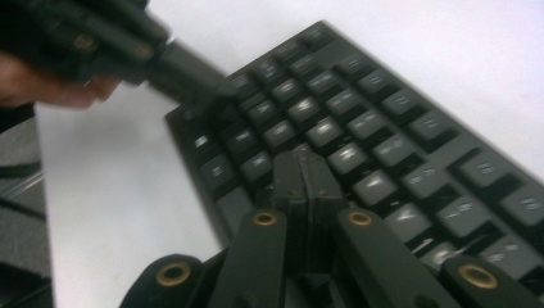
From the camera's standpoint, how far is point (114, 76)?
0.136 m

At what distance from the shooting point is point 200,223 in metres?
0.154

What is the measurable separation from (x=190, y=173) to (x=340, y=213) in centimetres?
10.5

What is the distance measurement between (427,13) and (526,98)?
0.090m

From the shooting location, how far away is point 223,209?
137 millimetres

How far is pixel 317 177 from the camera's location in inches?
3.29

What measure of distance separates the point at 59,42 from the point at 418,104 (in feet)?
0.537

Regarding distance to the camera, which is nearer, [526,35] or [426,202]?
[426,202]

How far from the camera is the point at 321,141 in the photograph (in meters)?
0.140

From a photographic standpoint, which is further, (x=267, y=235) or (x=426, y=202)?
(x=426, y=202)

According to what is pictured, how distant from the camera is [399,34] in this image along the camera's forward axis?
7.65 inches

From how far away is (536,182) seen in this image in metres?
0.110

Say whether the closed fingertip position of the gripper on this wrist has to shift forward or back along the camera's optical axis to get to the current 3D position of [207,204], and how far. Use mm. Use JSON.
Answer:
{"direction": "forward", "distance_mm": 31}

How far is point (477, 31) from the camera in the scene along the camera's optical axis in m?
0.182

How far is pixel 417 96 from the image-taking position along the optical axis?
0.141 m

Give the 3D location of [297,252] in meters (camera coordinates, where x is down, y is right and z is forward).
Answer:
(0.027, 0.007, 0.076)

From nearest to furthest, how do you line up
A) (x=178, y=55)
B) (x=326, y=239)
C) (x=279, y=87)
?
1. (x=326, y=239)
2. (x=178, y=55)
3. (x=279, y=87)

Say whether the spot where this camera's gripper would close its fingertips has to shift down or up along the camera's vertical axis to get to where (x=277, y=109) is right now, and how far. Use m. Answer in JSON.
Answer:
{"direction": "up", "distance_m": 0.034}

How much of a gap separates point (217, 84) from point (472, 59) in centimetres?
15.7

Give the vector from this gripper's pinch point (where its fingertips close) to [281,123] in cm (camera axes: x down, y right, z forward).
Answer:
(-2.5, -0.3, 3.9)

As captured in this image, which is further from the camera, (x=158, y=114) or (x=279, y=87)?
(x=158, y=114)

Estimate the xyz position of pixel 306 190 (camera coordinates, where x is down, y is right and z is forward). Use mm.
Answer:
(10, 10, 78)

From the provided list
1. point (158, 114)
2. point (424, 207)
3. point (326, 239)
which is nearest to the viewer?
point (326, 239)

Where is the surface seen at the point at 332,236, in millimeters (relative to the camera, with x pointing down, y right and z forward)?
(21, 16, 72)

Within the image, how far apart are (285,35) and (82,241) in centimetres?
19.8

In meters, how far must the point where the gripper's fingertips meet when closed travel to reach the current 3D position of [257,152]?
0.040

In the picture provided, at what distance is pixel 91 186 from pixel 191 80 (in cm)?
10.4
